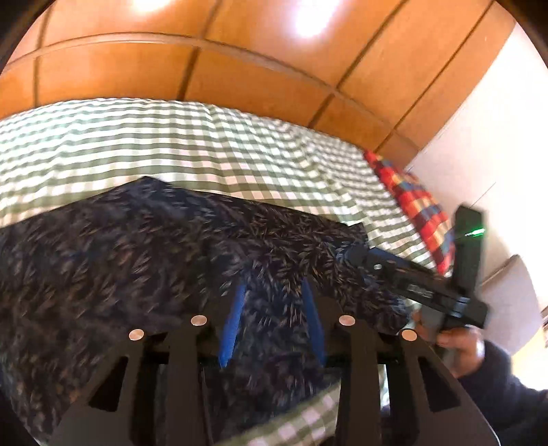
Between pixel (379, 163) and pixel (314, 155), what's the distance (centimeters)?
30 centimeters
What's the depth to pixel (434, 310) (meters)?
0.19 meters
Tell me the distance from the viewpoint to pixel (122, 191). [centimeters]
19 centimeters
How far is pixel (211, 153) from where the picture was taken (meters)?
0.31 meters
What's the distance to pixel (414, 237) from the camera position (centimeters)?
48 centimeters
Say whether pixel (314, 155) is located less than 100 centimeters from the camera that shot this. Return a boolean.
true
